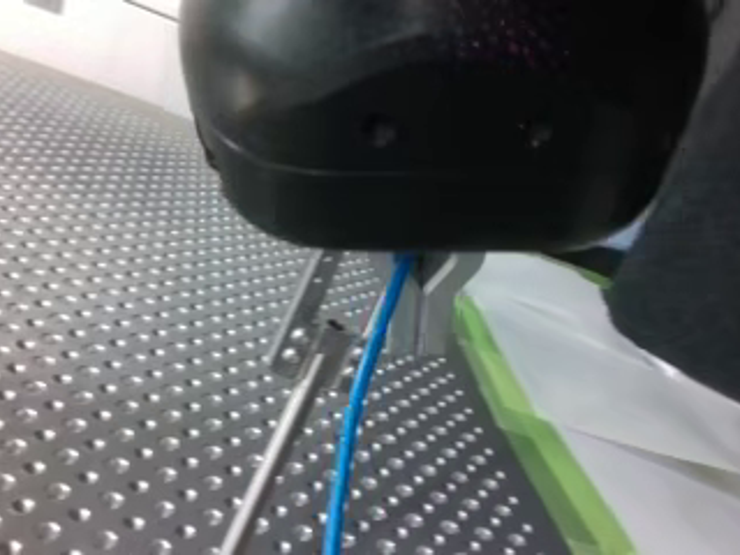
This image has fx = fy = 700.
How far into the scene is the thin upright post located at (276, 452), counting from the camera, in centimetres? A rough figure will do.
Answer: Approx. 22 cm.
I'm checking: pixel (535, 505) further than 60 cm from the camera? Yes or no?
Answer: No.
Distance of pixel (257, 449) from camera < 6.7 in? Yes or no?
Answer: No.
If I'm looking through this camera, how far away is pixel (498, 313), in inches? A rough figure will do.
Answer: Approx. 26 in.
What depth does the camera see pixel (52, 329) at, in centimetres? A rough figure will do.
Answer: Approx. 35 cm.
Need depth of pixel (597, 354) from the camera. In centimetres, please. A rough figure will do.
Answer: Approx. 70 cm.
